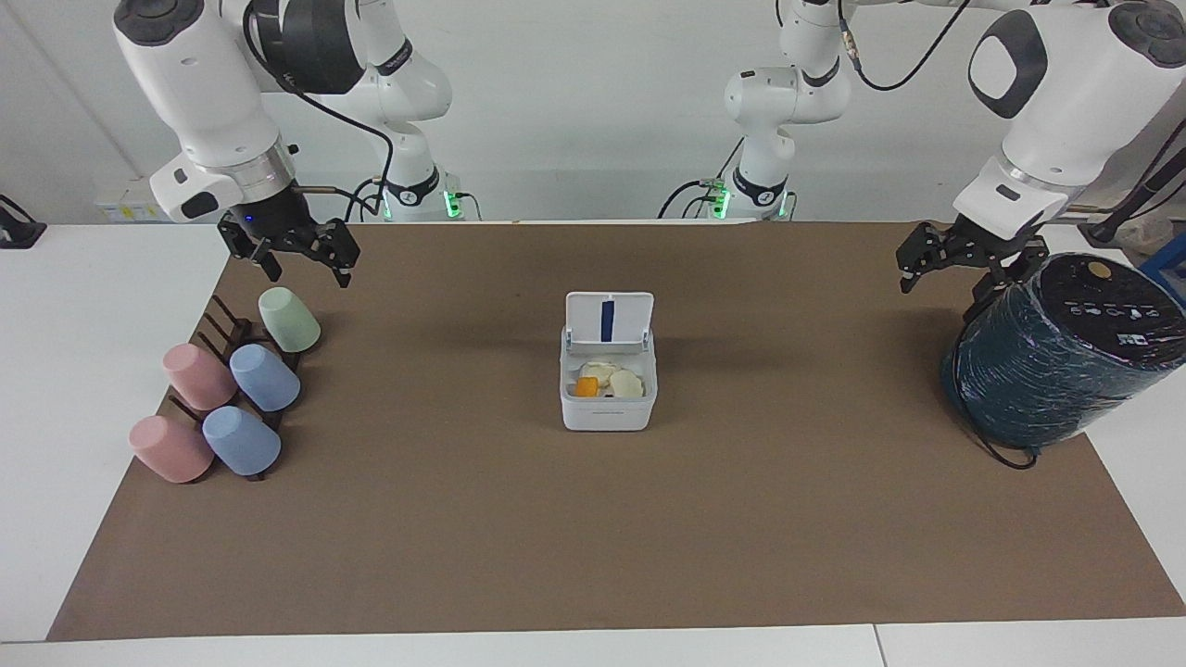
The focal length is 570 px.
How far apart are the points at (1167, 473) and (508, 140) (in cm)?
171.5
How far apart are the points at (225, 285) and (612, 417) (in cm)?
81.4
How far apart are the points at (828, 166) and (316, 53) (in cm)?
178.2
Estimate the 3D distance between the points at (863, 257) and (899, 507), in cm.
53.9
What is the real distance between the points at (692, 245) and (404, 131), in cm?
65.8
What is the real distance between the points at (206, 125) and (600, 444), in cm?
67.4
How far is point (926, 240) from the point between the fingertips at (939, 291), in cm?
11.8
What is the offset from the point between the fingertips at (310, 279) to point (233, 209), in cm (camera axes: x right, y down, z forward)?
-1.2, -6.0, -14.0
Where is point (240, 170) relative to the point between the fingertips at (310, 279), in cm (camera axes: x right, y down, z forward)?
2.7, -8.6, -19.0
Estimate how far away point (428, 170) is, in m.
1.267
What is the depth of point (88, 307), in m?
1.080
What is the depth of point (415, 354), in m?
1.038
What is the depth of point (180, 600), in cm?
79.1
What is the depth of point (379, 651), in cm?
76.2
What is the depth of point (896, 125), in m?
1.816
